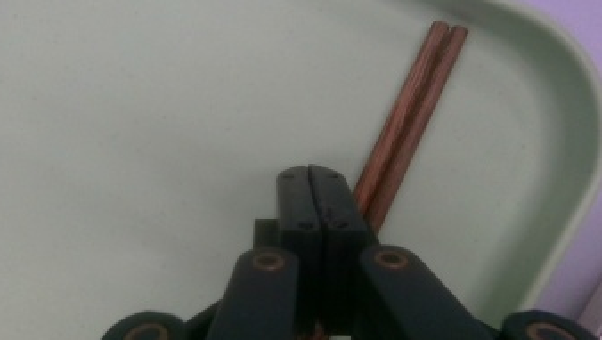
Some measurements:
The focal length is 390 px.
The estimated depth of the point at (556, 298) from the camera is 11 centimetres.
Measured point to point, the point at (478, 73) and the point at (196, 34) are 9 centimetres apart.
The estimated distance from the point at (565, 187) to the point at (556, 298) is 3 centimetres.
